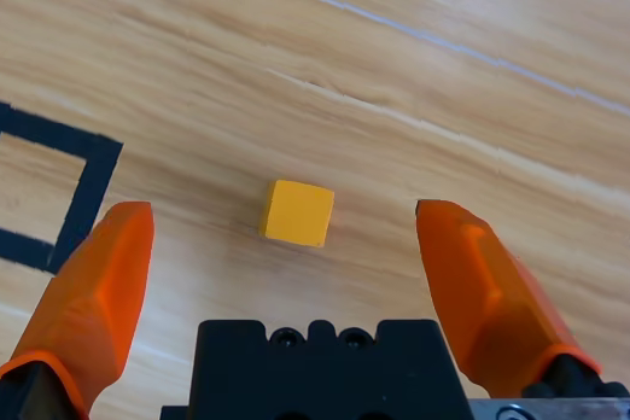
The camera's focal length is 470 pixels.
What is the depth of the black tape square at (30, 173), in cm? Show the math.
Actual size ≈ 10.0 cm
Edges: (0, 256), (50, 120)
Size in pixels = √((50 - 0)² + (256 - 120)²) = 145 px
Distance = focal length · actual size / size in pixels = 470 · 10.0 / 145 = 32.4 cm
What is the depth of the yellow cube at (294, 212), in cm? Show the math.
Actual size ≈ 4.2 cm
Edges: (266, 206), (328, 220)
Size in pixels = √((328 - 266)² + (220 - 206)²) = 64 px
Distance = focal length · actual size / size in pixels = 470 · 4.2 / 64 = 30.8 cm
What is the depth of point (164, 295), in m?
0.33
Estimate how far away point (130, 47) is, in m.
0.34
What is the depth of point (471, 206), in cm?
36.0
